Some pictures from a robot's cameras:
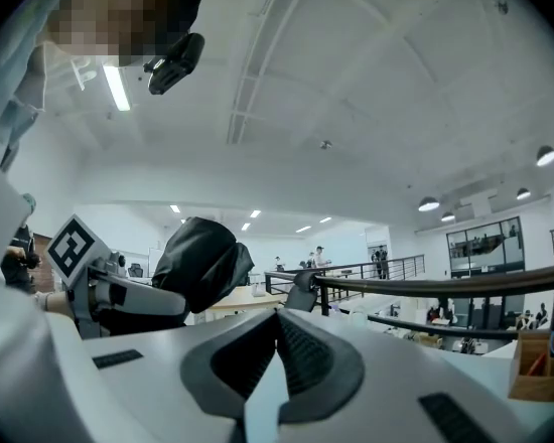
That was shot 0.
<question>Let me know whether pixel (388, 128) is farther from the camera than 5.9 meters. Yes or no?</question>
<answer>no</answer>
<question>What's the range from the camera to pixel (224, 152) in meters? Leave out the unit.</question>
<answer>2.80</answer>
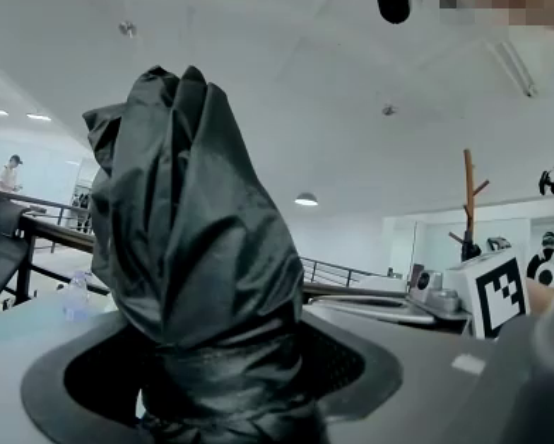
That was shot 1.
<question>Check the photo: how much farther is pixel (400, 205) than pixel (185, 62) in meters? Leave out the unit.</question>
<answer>1.34</answer>
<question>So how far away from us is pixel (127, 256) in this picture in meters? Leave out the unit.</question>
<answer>0.08</answer>
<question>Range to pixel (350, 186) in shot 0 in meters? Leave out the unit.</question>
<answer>3.77</answer>
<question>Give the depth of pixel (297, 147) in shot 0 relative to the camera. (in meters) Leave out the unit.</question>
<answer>3.23</answer>
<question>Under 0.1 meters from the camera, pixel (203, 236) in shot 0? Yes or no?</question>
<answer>no</answer>
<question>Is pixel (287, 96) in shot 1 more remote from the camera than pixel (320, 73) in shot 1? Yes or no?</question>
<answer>yes</answer>
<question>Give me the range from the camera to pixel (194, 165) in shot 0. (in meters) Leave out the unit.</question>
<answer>2.59</answer>
